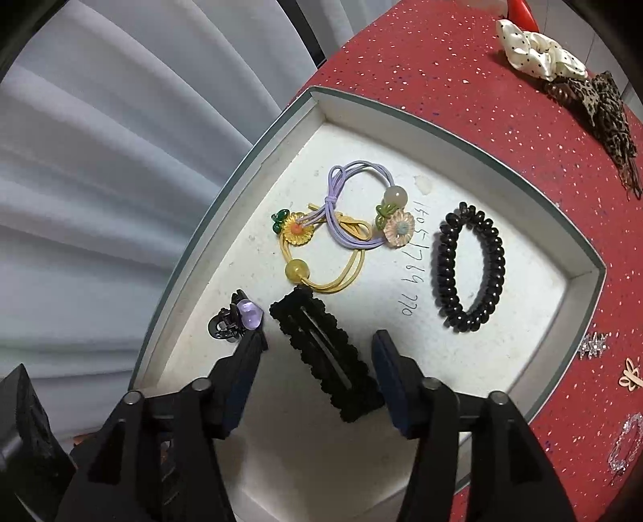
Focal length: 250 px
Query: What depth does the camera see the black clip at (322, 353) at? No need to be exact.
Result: That's 0.13 m.
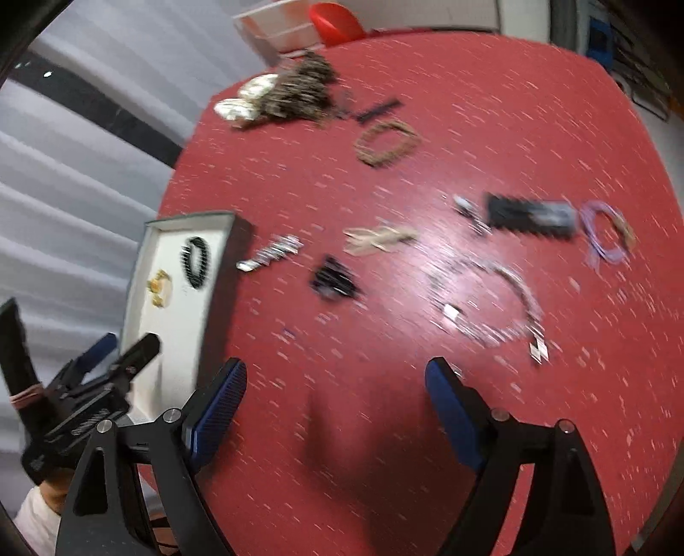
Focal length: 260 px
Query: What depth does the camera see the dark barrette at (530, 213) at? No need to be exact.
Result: That's 0.15 m.
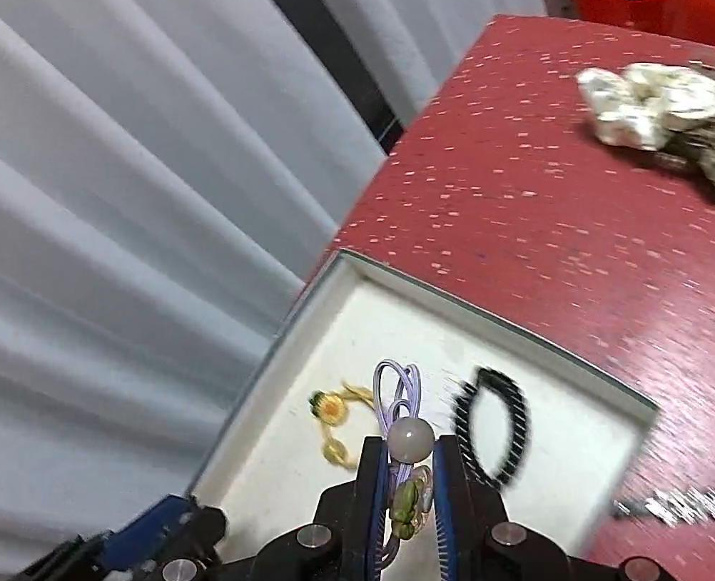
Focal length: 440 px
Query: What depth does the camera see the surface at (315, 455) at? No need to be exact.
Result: That's 0.26 m.
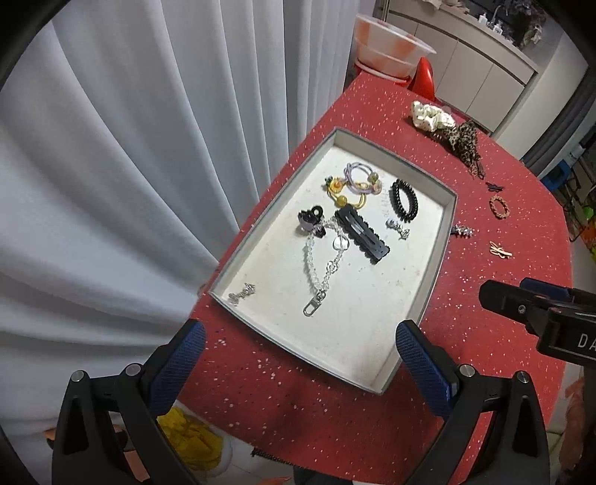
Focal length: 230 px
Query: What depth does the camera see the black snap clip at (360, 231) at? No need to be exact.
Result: That's 0.28 m.
